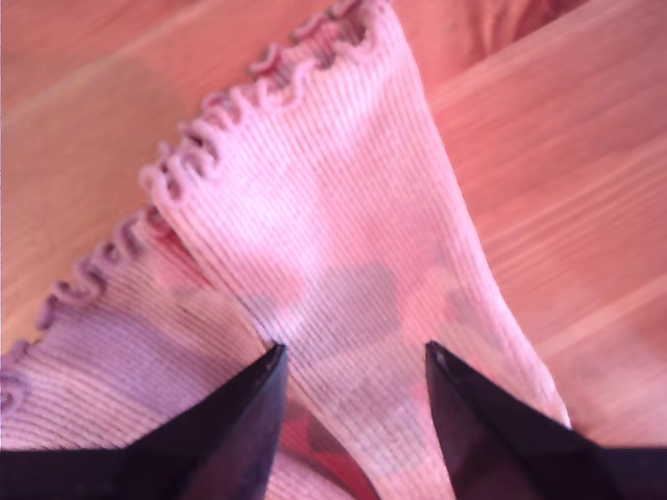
point (648,424) distance to camera (mm): 177
point (451,180) depth (mm): 135
point (451,180) distance from point (477,59) (mm): 33
real distance point (524,188) to point (59,31) (mm): 130
point (524,188) z-depth (mm): 142
point (477,59) depth (mm): 128
camera depth of point (332,341) (mm): 136
